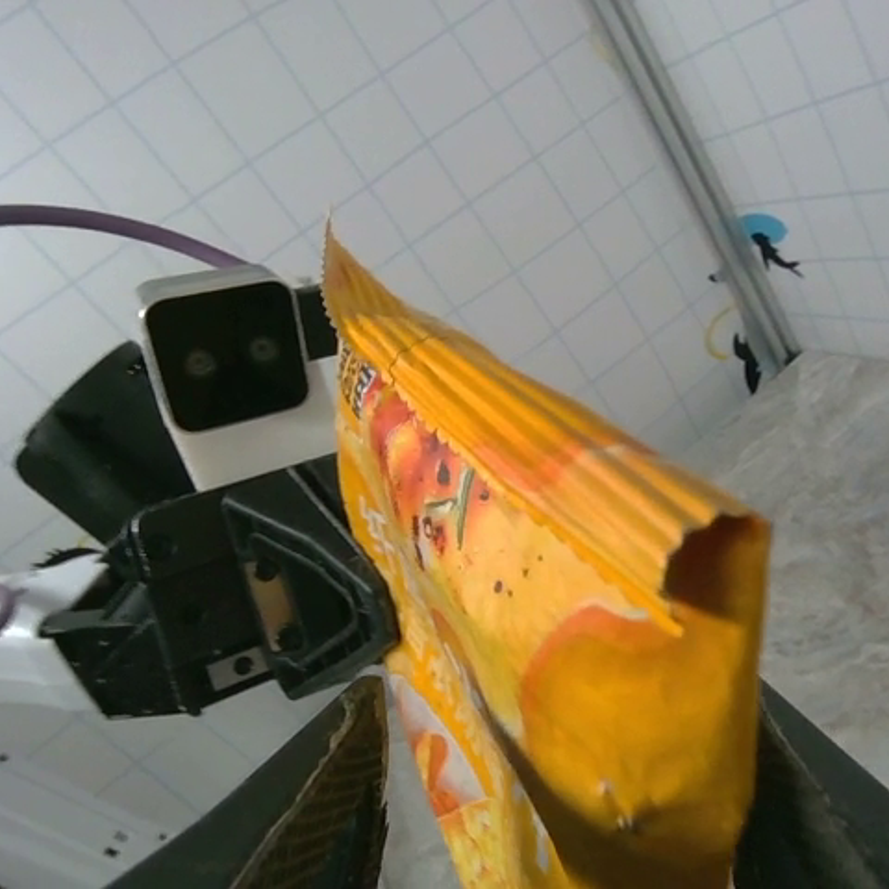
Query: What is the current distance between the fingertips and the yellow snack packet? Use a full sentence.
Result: The Euclidean distance from the gripper fingertips to the yellow snack packet is 35 millimeters.
